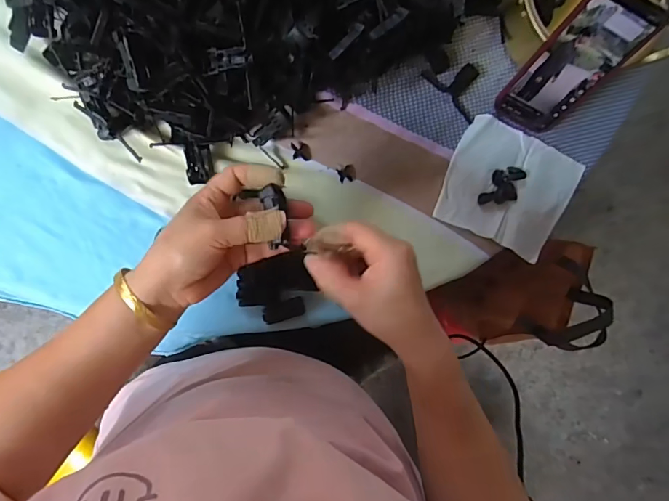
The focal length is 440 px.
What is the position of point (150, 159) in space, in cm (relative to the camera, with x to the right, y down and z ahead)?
(-20.1, -9.9, 47.8)

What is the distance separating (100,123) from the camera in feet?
1.475

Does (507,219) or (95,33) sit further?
(507,219)

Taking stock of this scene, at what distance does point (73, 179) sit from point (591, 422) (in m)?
1.650

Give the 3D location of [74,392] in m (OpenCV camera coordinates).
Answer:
(-0.176, 0.096, 0.282)

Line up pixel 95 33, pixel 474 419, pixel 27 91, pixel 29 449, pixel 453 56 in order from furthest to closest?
pixel 453 56 > pixel 27 91 > pixel 95 33 > pixel 474 419 > pixel 29 449

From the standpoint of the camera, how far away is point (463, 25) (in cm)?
56.9

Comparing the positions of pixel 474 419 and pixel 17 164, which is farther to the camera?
pixel 17 164

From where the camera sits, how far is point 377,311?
0.323 m

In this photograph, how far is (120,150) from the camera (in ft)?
1.542

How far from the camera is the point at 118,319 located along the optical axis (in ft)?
0.959

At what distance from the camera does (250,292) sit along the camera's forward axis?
0.484 meters

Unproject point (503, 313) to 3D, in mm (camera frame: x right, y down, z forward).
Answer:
(340, 129, 914)

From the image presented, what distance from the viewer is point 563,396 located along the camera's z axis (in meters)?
1.471

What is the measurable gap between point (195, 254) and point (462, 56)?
435 millimetres

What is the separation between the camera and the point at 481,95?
1.874ft

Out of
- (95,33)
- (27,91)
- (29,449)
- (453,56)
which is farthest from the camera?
(453,56)

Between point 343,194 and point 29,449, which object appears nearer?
point 29,449

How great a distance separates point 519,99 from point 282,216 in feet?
1.241

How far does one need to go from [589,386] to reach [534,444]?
0.262 meters

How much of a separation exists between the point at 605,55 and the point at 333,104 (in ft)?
0.933

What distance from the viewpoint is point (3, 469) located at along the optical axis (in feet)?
0.855

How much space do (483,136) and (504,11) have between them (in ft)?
0.508
